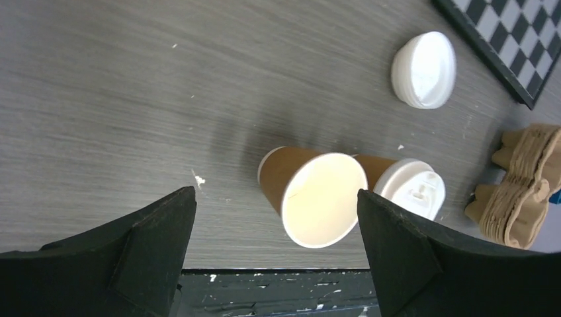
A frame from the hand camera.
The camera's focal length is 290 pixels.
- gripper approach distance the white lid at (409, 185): 7.5 cm
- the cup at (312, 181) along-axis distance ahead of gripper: 6.9 cm
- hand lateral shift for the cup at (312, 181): 3.1 cm right
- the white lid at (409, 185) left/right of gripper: right
